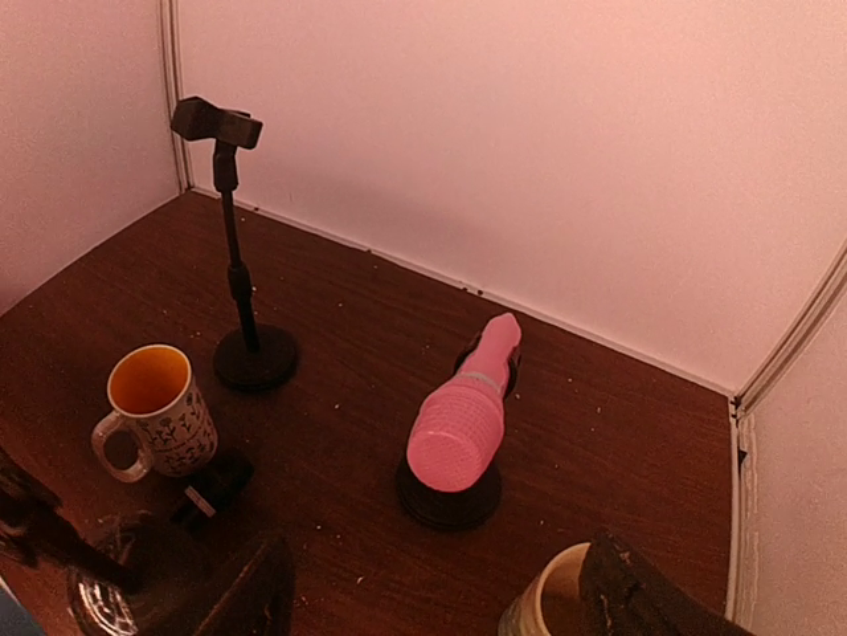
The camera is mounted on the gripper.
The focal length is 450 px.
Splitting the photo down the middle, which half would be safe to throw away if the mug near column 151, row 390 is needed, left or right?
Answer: Right
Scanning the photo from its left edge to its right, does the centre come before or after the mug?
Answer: After
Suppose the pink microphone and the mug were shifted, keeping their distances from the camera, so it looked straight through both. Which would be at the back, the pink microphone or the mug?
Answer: The mug
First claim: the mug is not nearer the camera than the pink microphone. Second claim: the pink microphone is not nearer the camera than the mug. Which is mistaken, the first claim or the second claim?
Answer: The second claim
